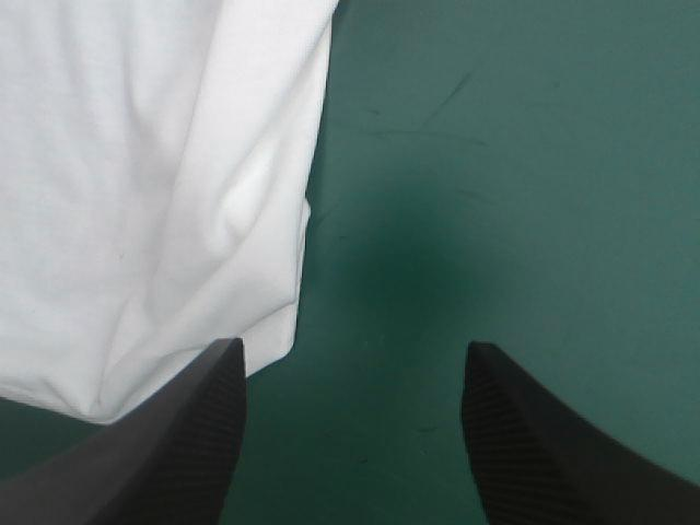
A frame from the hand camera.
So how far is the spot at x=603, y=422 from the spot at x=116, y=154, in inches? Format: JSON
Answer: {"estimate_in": 9.3}
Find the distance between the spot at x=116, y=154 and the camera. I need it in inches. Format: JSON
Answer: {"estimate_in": 9.2}
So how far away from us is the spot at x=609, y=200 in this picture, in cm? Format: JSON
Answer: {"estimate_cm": 22.0}
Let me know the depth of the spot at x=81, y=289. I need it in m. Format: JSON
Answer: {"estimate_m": 0.242}
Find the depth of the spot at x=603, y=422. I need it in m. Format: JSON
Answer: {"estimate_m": 0.228}
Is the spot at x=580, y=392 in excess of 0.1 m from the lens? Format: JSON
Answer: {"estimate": true}
